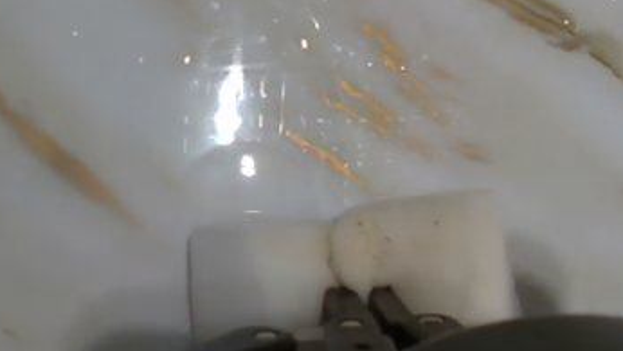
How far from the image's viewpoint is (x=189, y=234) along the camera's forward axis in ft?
0.76

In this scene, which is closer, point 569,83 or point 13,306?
point 13,306

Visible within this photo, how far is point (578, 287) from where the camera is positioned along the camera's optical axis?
0.25 meters

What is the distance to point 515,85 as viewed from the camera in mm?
250

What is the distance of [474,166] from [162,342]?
0.340ft

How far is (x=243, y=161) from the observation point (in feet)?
0.78

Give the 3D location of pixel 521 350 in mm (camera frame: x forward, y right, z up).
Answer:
(96, 23, -19)

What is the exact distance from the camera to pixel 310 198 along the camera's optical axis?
0.24 metres

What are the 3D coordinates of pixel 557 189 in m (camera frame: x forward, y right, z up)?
(0.249, 0.071, -0.004)

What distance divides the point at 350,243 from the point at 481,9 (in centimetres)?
9.7

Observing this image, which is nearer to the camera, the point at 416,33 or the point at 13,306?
the point at 13,306

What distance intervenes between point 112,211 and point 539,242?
12.4cm

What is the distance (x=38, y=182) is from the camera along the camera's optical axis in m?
0.23

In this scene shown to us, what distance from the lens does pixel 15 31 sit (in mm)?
230

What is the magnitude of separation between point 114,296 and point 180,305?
19 mm

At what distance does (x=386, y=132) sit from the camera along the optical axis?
0.24m

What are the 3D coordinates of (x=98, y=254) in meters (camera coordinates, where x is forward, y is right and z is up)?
(0.229, -0.061, -0.023)

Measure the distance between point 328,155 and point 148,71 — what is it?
0.06m

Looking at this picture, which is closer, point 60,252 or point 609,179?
point 60,252

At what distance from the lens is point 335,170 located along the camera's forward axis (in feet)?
0.79
